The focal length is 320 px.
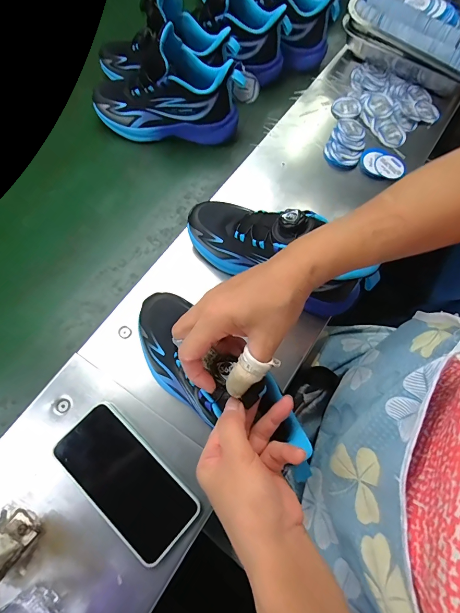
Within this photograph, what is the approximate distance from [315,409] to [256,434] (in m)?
0.15

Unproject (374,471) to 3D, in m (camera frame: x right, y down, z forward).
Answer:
(0.106, 0.121, 0.237)

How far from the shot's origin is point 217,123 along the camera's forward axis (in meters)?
0.51

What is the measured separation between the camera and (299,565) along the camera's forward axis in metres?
0.21

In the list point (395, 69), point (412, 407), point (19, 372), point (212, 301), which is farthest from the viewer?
point (395, 69)

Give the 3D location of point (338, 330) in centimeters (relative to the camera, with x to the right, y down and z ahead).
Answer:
(15.0, 3.4, 44.5)

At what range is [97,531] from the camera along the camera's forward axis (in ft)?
1.08

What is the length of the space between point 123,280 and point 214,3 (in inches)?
18.37

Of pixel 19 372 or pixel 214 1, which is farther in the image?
pixel 214 1

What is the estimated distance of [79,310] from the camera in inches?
17.39

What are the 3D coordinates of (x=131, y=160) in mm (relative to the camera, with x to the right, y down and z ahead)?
(-164, -243, 535)

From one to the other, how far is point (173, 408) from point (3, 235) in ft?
1.27

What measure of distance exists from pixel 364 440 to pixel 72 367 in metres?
0.33

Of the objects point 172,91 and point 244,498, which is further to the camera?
point 172,91

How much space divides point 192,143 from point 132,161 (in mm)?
103

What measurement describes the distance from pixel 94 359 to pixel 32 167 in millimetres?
361

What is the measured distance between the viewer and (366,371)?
0.30m

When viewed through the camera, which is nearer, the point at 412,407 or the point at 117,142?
the point at 412,407

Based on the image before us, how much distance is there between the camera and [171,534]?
331 millimetres

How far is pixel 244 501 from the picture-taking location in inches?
8.46

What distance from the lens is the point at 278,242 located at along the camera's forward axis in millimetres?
348

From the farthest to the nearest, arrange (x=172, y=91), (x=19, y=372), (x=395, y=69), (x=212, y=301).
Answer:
(x=395, y=69) → (x=172, y=91) → (x=19, y=372) → (x=212, y=301)

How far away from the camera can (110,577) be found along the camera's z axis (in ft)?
1.06
